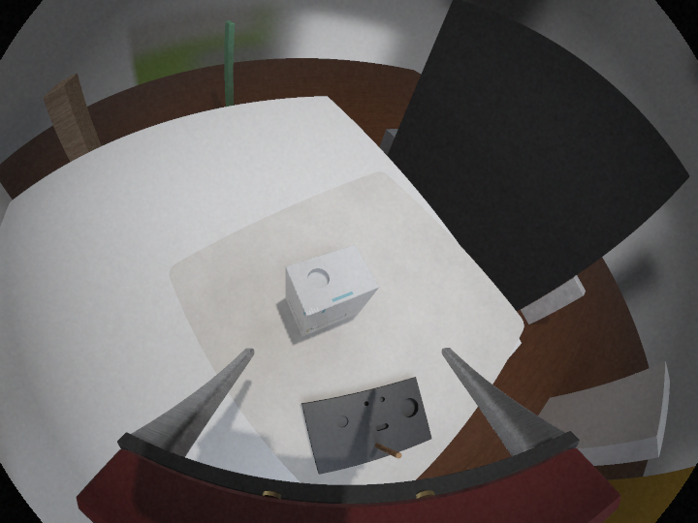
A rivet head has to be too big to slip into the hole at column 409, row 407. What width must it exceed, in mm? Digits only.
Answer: 20
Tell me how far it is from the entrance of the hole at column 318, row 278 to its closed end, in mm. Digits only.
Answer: 6
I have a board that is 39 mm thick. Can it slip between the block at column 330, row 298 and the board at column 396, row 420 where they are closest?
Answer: yes
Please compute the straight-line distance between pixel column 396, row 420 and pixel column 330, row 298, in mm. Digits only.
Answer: 133
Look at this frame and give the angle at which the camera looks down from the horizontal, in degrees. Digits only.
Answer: 57
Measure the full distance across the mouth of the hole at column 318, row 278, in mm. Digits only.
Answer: 17
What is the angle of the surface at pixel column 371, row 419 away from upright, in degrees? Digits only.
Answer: 90
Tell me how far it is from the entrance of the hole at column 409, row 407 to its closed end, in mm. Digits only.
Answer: 8
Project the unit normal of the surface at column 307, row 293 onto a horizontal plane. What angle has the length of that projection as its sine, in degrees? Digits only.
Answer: 0
